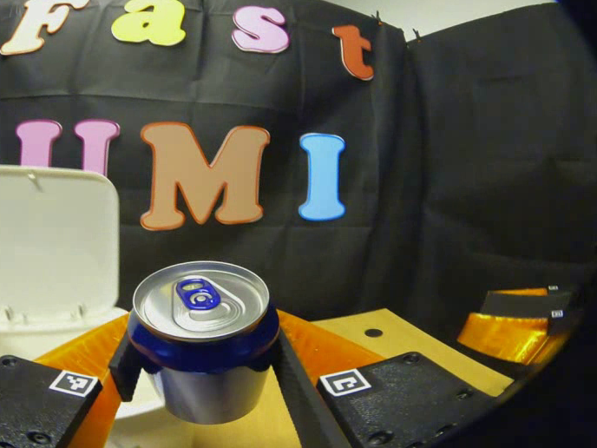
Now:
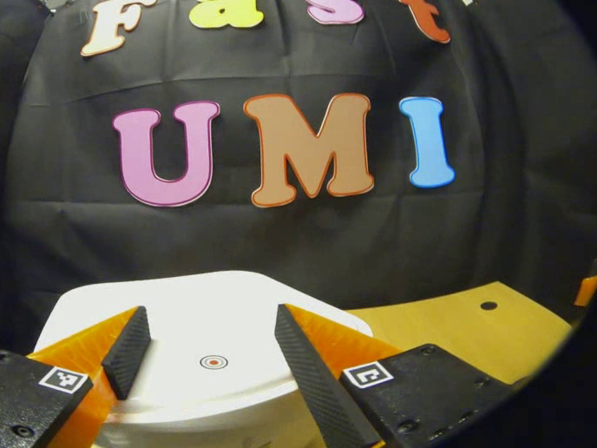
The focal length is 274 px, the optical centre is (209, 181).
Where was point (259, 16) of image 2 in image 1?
[181, 34]
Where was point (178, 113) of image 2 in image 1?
[79, 129]
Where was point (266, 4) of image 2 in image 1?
[193, 23]
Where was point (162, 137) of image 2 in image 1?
[61, 152]
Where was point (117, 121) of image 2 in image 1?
[20, 129]
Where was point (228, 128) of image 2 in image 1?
[125, 151]
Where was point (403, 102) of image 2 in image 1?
[305, 138]
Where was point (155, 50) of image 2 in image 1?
[70, 59]
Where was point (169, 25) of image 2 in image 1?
[90, 33]
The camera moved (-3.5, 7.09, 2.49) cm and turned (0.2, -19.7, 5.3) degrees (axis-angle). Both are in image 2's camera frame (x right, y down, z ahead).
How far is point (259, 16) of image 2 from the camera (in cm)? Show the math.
Same point in image 1: (181, 34)
Lens distortion: too large to triangulate
Depth by eye ≈ 66.2 cm
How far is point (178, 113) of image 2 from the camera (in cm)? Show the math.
Same point in image 1: (79, 129)
Lens distortion: too large to triangulate
Depth by eye ≈ 68.7 cm
